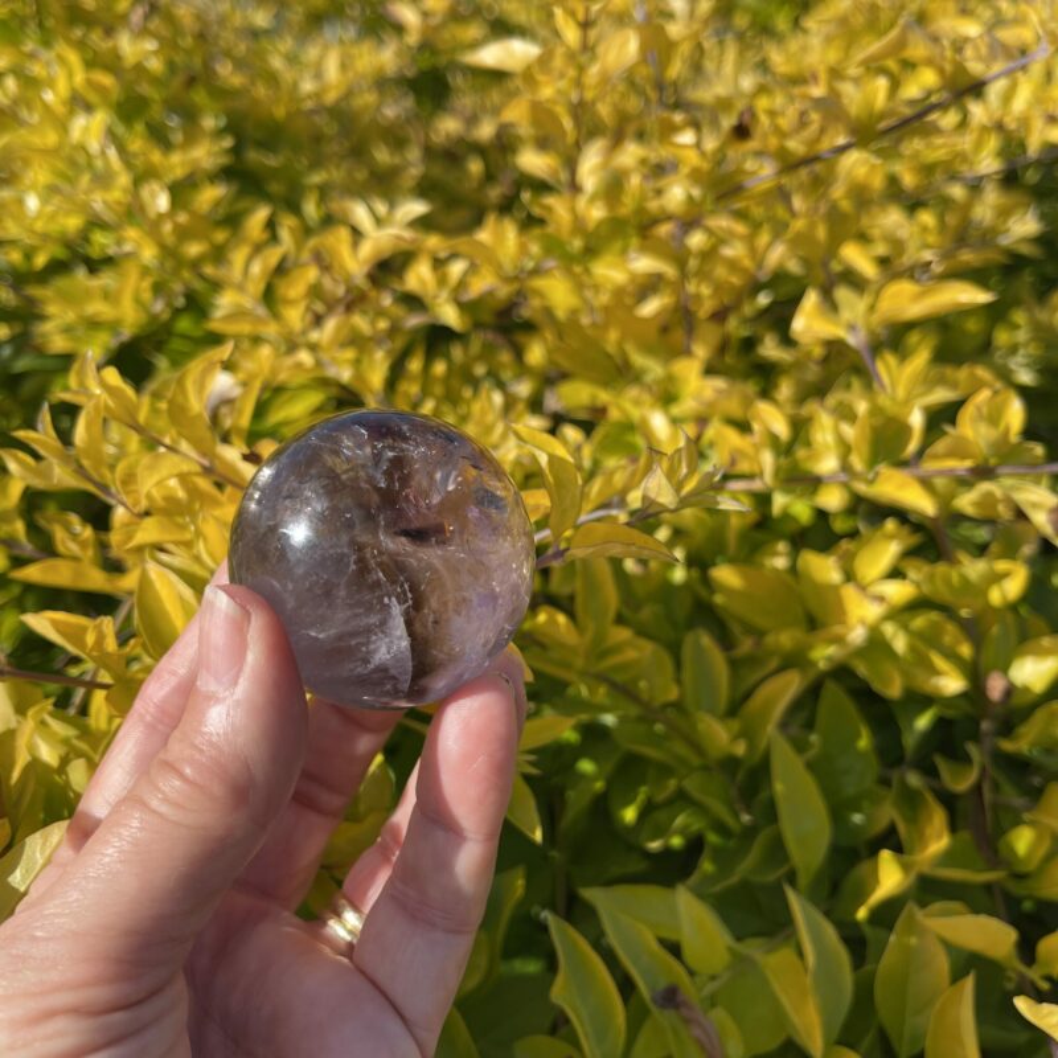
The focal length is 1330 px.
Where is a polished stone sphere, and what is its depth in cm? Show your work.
Location: (385, 554)
Edges: (284, 446), (486, 665)
Span in pixels = sqrt((486 - 284)**2 + (665 - 446)**2) = 298 px
Actual span ~ 6.0 cm
Depth = focal length * actual span / span in pixels = 1330 * 6.0 / 298 = 26.8 cm
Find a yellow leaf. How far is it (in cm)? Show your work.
Location: (926, 300)
Edges: (874, 307), (993, 294)
Span in pixels = sqrt((993 - 874)**2 + (307 - 294)**2) = 120 px
Actual span ~ 3.7 cm
Depth = focal length * actual span / span in pixels = 1330 * 3.7 / 120 = 41.0 cm
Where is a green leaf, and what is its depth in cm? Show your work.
Location: (799, 811)
Edges: (776, 732), (813, 877)
Span in pixels = sqrt((813 - 776)**2 + (877 - 732)**2) = 150 px
Actual span ~ 3.7 cm
Depth = focal length * actual span / span in pixels = 1330 * 3.7 / 150 = 32.8 cm
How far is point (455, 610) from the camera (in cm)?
26.5
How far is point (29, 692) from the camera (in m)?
0.33
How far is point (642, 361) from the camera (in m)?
0.46
